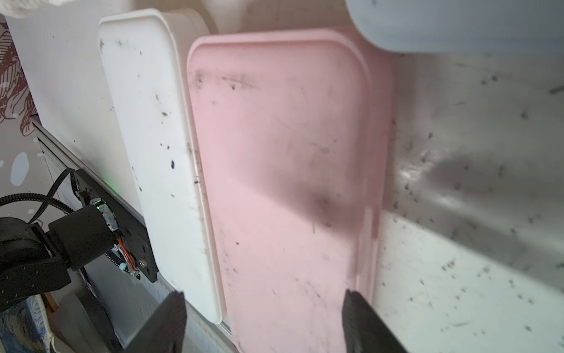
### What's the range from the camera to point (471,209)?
~10.2 centimeters.

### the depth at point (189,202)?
~16.2 centimeters.

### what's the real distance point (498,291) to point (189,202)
~14.6 centimeters.

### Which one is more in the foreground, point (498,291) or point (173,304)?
Point (173,304).

